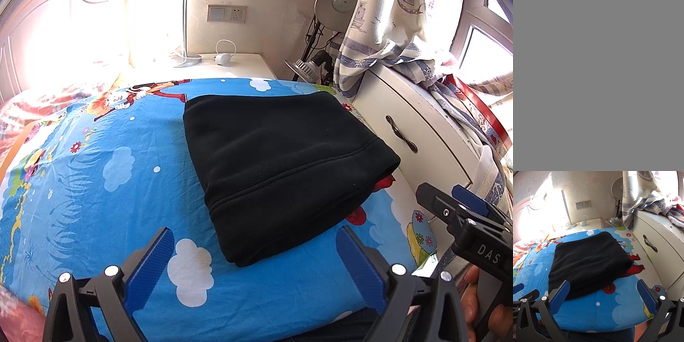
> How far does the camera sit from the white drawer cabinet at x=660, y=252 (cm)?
24.0
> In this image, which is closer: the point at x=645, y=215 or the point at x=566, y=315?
point at x=566, y=315
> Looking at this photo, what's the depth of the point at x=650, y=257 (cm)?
32.1
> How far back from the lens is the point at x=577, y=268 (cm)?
24.8
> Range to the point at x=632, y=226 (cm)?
47.2
